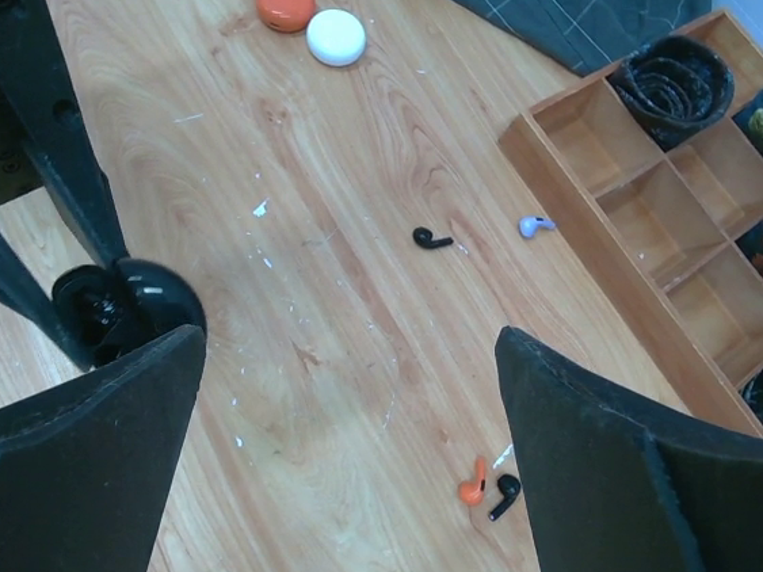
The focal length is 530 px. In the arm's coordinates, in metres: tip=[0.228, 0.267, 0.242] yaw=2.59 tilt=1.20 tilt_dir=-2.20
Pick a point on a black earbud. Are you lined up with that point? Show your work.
Black earbud: at (508, 485)
Going straight down, the gripper lands at: (296, 404)
Error right in the image: about 0.148 m
Error up in the image: about -0.053 m
Image right, in the arm's axes = (cos(yaw), sin(yaw)) = (cos(2.59), sin(2.59)) = (-0.852, 0.524)
Image up, in the arm's axes = (-sin(yaw), cos(yaw)) = (-0.524, -0.852)
Move = error right * image right + error up * image up = 0.148 * (-0.852, 0.524) + (-0.053) * (-0.524, -0.852) = (-0.098, 0.123) m
New position = tip + move = (0.228, 0.267) + (-0.098, 0.123) = (0.130, 0.390) m
Distance to move = sqrt((-0.098)^2 + 0.123^2) = 0.157 m
Lined up (within 0.02 m)? 0.157 >= 0.02, so no
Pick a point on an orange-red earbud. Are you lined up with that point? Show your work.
Orange-red earbud: at (470, 491)
Going straight down, the gripper lands at: (296, 404)
Error right in the image: about 0.119 m
Error up in the image: about -0.056 m
Image right, in the arm's axes = (cos(yaw), sin(yaw)) = (cos(2.59), sin(2.59)) = (-0.852, 0.524)
Image up, in the arm's axes = (-sin(yaw), cos(yaw)) = (-0.524, -0.852)
Move = error right * image right + error up * image up = 0.119 * (-0.852, 0.524) + (-0.056) * (-0.524, -0.852) = (-0.072, 0.110) m
New position = tip + move = (0.228, 0.267) + (-0.072, 0.110) = (0.156, 0.377) m
Distance to move = sqrt((-0.072)^2 + 0.110^2) = 0.131 m
Lined up (within 0.02 m)? 0.131 >= 0.02, so no
